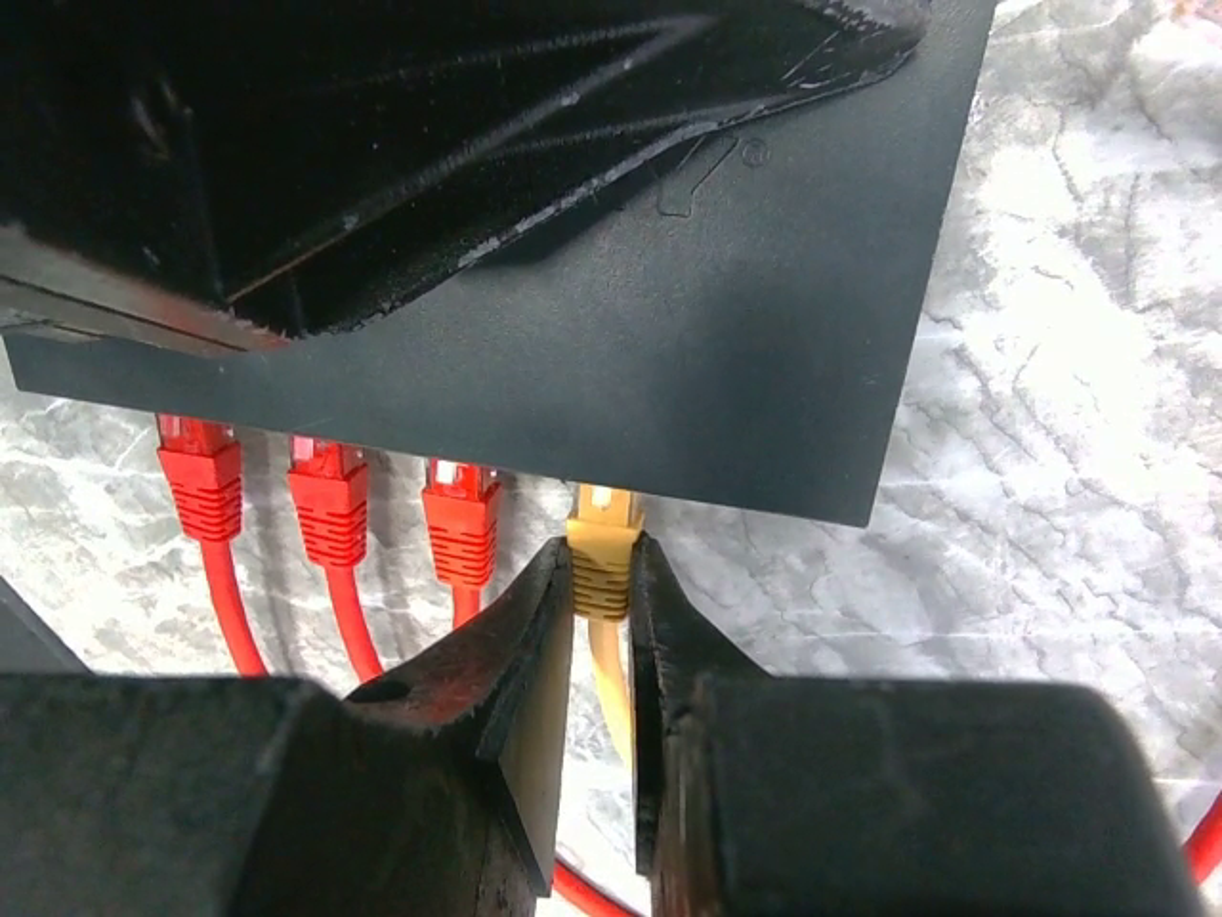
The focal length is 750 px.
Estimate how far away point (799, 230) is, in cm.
10.4
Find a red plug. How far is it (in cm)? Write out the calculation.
Pixel: (461, 495)
Edge pixels: (431, 541), (495, 545)
Span in pixels = sqrt((495 - 431)^2 + (545 - 541)^2) = 64 px
Real span ≈ 1.3 cm
Depth = focal length * real span / span in pixels = 750 * 1.3 / 64 = 15.2 cm
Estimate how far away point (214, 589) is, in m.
0.17
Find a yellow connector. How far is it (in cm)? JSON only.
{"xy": [604, 524], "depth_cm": 13.7}
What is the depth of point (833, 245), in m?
0.10
